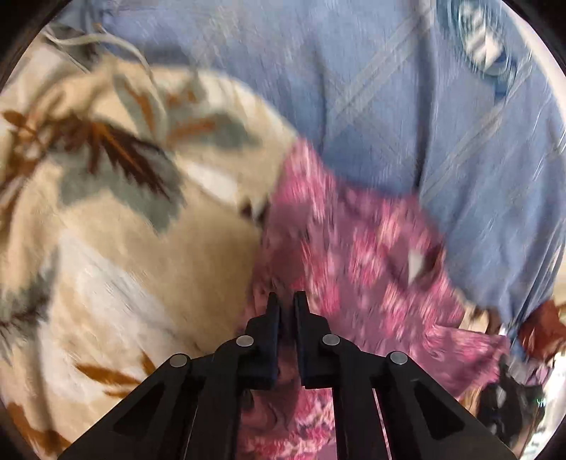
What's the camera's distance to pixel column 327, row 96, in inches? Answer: Its depth is about 5.8 inches.
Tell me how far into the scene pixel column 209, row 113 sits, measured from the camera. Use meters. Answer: Looks like 0.137 meters.
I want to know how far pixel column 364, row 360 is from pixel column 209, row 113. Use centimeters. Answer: 17.6 centimeters
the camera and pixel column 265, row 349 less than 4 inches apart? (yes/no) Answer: yes
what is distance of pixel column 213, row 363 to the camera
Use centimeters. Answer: Approximately 6.5 centimeters.
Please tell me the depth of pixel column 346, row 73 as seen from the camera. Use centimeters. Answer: I'd say 13.3 centimeters.
